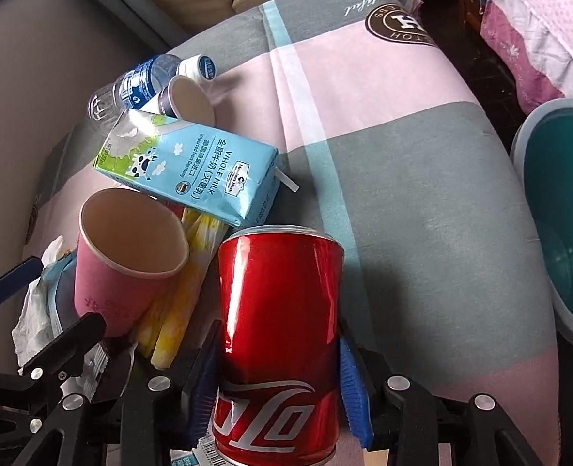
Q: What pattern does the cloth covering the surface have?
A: It has broad grey and pale pink areas crossed by a light blue stripe.
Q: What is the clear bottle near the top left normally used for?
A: Holding drinks, such as water.
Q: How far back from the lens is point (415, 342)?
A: 13.0 centimeters
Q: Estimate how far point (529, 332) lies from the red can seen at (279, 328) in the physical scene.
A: 12.6 centimeters
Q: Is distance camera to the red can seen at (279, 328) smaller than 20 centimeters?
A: yes
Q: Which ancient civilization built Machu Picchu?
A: The Inca.
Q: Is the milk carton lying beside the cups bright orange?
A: No, it's mainly blue.
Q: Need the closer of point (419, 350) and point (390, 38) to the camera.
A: point (419, 350)
